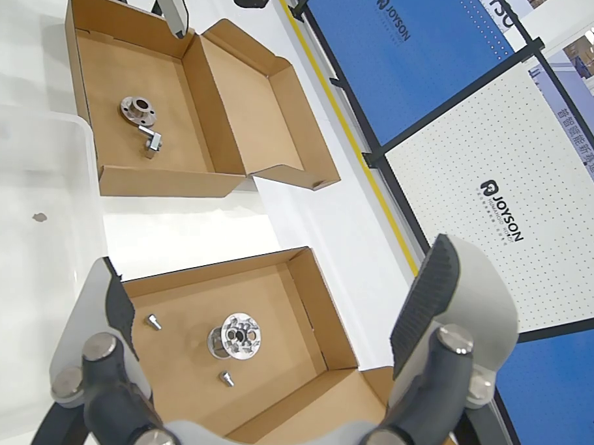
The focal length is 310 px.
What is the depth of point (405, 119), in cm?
203.8
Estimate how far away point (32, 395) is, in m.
0.287
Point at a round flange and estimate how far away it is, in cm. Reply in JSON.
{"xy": [135, 109], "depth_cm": 46.8}
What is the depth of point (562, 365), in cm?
161.4
